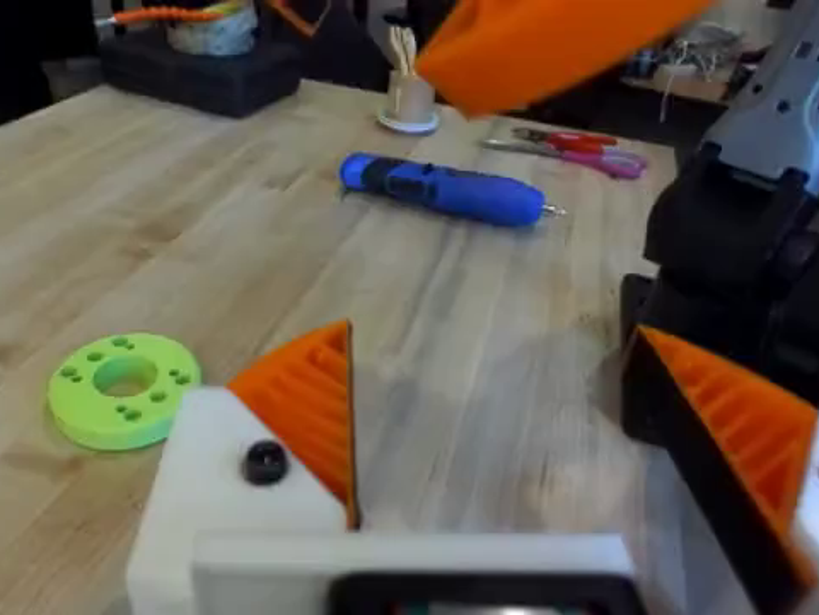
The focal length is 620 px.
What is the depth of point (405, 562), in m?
0.088
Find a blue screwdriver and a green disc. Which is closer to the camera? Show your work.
Blue screwdriver: at (492, 199), depth ≈ 59.1 cm
Green disc: at (116, 386), depth ≈ 39.4 cm
Compare the depths: 39.4 < 59.1
Answer: green disc
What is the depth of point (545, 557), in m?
0.086
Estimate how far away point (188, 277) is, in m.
0.503
